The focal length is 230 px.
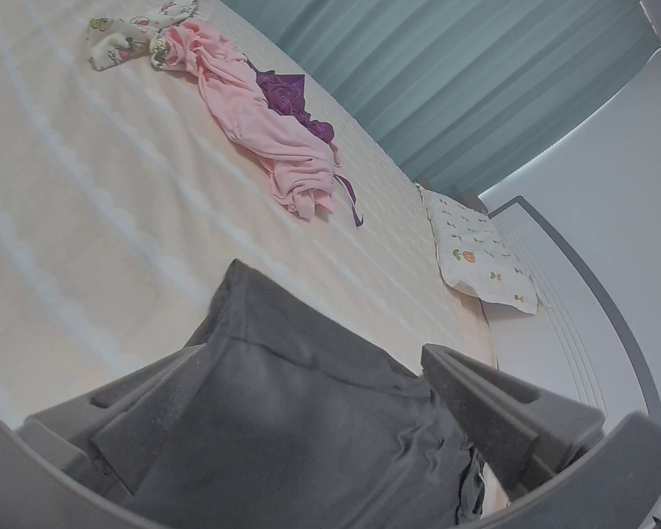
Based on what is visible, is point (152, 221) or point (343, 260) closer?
point (152, 221)

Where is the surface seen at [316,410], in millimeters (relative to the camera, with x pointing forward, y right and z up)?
(194, -11, -133)

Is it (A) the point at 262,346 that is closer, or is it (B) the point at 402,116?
(A) the point at 262,346

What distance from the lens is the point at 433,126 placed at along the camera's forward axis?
3.972 ft

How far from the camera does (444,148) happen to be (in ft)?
4.222

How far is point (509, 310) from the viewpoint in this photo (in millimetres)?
741

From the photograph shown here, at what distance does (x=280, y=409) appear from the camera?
0.171m

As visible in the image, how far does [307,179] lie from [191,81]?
0.890 feet

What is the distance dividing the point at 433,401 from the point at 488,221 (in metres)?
1.038

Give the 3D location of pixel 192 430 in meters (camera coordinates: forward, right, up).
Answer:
(0.120, -0.087, -0.112)

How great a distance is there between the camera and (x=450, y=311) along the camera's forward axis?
1.952 ft

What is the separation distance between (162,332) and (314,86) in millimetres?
1049

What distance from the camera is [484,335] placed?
731 millimetres

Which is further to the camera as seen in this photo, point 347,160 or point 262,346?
point 347,160

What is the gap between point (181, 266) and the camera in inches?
6.67

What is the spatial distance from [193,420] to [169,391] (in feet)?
0.296

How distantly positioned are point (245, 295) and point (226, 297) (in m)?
0.018

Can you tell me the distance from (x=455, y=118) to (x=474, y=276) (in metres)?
1.074

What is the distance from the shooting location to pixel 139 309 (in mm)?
133

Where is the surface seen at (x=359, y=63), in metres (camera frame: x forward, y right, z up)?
(1.049, 0.194, 1.153)

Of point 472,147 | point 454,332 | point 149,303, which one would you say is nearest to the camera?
point 149,303

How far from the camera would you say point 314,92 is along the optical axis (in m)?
0.753

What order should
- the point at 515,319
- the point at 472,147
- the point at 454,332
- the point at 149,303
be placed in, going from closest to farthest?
the point at 149,303
the point at 454,332
the point at 515,319
the point at 472,147
